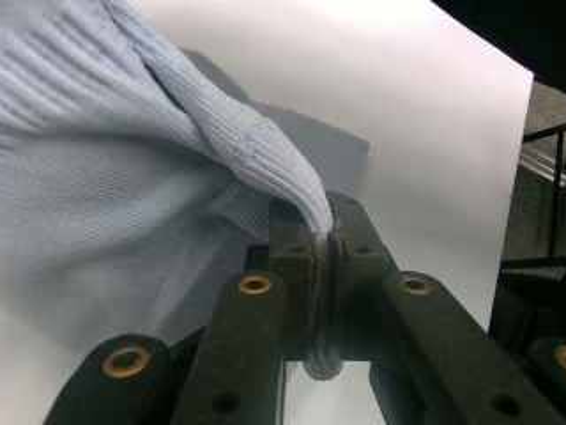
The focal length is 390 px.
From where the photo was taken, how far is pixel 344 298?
0.082m

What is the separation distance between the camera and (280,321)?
2.49 inches

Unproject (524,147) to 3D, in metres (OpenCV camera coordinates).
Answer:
(0.708, -0.190, 1.132)

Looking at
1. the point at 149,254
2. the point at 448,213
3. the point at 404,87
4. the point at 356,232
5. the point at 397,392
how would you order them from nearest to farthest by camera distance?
the point at 397,392 < the point at 356,232 < the point at 149,254 < the point at 448,213 < the point at 404,87

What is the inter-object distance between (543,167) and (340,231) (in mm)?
1263

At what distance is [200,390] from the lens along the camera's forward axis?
0.050 metres

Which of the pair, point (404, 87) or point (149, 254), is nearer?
point (149, 254)

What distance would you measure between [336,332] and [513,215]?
112.9 cm

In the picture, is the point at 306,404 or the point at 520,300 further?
the point at 520,300

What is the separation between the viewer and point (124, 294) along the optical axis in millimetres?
175

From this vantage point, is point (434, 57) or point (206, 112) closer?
point (206, 112)

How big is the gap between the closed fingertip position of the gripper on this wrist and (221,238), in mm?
68

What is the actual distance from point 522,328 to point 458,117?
0.524 ft

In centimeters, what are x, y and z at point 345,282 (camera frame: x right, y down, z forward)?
(1.3, 1.5, 8.2)

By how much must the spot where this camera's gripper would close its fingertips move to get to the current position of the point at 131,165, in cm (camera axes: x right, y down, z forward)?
(-6.5, -2.5, 3.1)

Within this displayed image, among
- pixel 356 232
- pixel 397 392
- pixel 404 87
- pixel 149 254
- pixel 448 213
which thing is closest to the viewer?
pixel 397 392

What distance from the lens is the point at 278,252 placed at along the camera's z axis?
0.082 meters

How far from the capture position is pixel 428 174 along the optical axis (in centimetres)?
25.0

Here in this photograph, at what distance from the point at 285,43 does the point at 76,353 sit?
9.55 inches

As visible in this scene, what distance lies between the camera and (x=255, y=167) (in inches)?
3.90

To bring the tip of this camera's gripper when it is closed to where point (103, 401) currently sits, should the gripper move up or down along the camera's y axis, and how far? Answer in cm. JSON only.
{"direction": "down", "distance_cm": 1.8}

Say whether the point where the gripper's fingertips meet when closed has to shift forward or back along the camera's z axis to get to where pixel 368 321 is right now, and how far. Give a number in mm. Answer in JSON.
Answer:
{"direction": "back", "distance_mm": 31}

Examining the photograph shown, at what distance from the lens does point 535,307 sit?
0.298 meters

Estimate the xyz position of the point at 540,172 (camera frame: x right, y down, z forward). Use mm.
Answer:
(745, -116, 1118)

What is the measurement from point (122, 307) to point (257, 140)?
11.7 centimetres

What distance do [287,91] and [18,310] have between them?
0.655 feet

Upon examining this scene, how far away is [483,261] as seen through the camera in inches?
8.90
